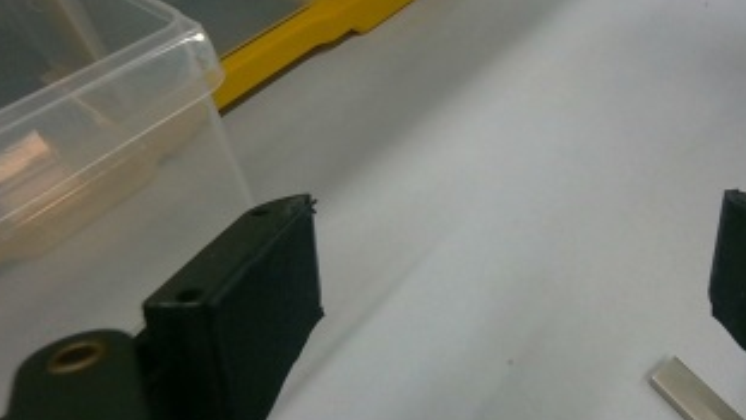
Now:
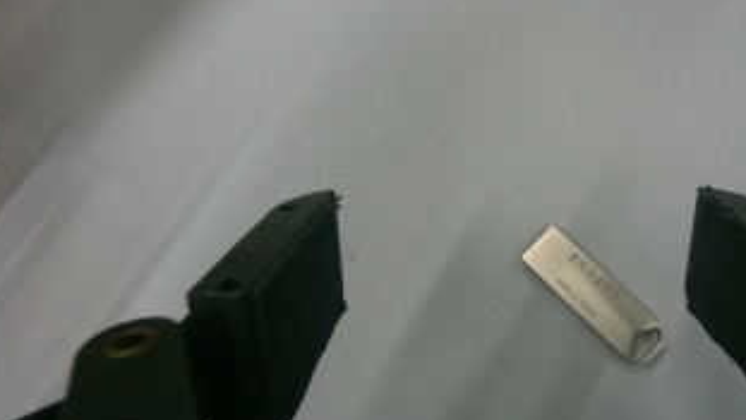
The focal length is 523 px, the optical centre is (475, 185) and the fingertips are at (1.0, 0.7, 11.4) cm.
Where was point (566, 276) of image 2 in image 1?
[688, 396]
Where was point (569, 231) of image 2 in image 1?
[687, 361]
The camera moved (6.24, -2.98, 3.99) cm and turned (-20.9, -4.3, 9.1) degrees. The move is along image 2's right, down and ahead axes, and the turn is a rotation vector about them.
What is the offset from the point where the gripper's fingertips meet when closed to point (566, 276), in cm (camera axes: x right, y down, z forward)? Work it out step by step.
Match in image 1: (688, 396)
Lens distortion: small
With the camera's turn undone = (688, 396) rotated by (20.9, 4.3, -9.1) degrees = (735, 162)
Shift in x = 735 − 566 = 169 px
Pixels from centre = 735 − 475 = 260 px
Depth = (focal length × move right − pixels from centre × move ahead) / shift = (523 × 6.24 − 260 × 3.99) / 169 = (3263.52 − 1037.4) / 169 = 2226.12 / 169 = 13.2 cm
Right of the camera = (x − centre x) × depth / focal length = (566 − 475) × 13.2 / 523 = 2.3 cm
Down from the camera = (y − centre y) × depth / focal length = (276 − 185) × 13.2 / 523 = 2.3 cm
Offset = (right, down, depth) − fingertips = (2.3, 2.3, 13.2) − (1.0, 0.7, 11.4) = (1.3, 1.6, 1.8) cm
Would closing now pinch that exact spot? no
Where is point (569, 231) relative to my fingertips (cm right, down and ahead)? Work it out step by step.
Match in image 1: (687, 361)
Lens distortion: small
With the camera's turn undone = (687, 361) rotated by (20.9, 4.3, -9.1) degrees = (735, 129)
Shift in x = 735 − 569 = 166 px
Pixels from centre = 735 − 475 = 260 px
Depth = (focal length × move right − pixels from centre × move ahead) / shift = (523 × 6.24 − 260 × 3.99) / 166 = (3263.52 − 1037.4) / 166 = 2226.12 / 166 = 13.4 cm
Right of the camera = (x − centre x) × depth / focal length = (569 − 475) × 13.4 / 523 = 2.4 cm
Down from the camera = (y − centre y) × depth / focal length = (231 − 185) × 13.4 / 523 = 1.2 cm
Offset = (right, down, depth) − fingertips = (2.4, 1.2, 13.4) − (1.0, 0.7, 11.4) = (1.4, 0.5, 2.0) cm
Would closing now pinch that exact spot? no
